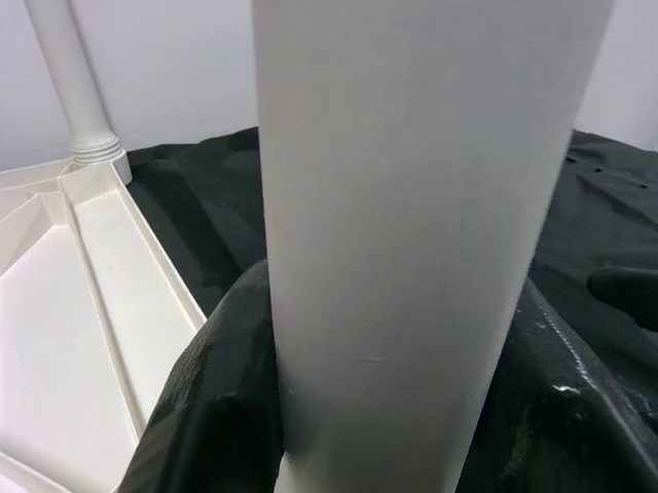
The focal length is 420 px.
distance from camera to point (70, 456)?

18.9 centimetres

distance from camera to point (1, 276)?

30.4 centimetres

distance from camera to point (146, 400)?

21.4 centimetres

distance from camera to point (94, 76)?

44.5 centimetres

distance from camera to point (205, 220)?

37.5 centimetres

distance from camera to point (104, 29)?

43.3 centimetres

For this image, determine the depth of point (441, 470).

6.4 centimetres

